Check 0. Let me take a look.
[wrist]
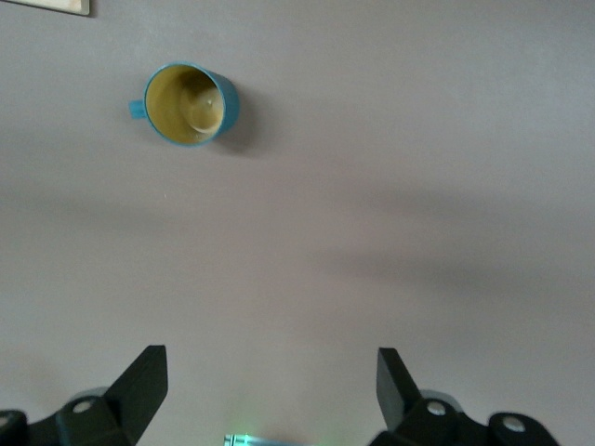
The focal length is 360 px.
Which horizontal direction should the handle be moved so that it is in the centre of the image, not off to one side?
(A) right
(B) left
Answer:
(A) right
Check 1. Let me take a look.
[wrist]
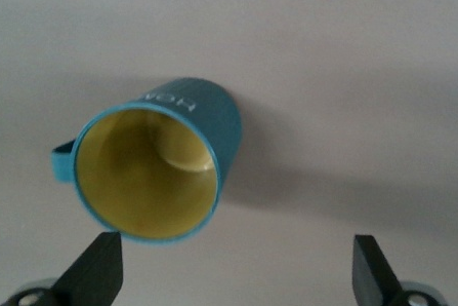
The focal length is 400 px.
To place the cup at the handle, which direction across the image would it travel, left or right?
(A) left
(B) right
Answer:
(A) left
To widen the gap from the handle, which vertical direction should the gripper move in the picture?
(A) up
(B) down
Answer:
(B) down
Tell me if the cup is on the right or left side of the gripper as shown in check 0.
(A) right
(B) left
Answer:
(B) left
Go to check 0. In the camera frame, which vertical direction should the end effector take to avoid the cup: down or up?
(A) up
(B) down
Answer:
(B) down
